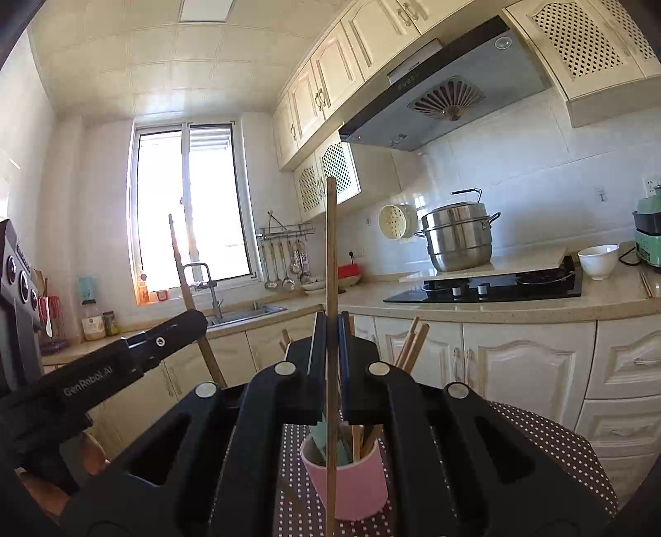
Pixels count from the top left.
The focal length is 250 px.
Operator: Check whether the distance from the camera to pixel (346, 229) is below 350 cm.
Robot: yes
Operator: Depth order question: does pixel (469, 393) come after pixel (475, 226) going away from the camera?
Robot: no
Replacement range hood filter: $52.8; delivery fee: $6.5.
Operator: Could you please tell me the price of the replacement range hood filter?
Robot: The replacement range hood filter costs $52.8.
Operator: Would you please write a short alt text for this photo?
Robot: A black gripper holds a thin wooden stick above a pink container in a kitchen with cream cabinets.
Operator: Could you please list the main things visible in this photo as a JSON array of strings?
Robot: ["window", "cabinets", "range hood", "metal pot", "stove", "bowl", "sink", "faucet", "hanging utensils", "pink container", "wooden sticks", "polka-dot cloth", "gripper"]
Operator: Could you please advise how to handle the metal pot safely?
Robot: Use both side handles, with mitts if hot.
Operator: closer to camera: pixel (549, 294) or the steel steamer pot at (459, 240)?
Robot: pixel (549, 294)
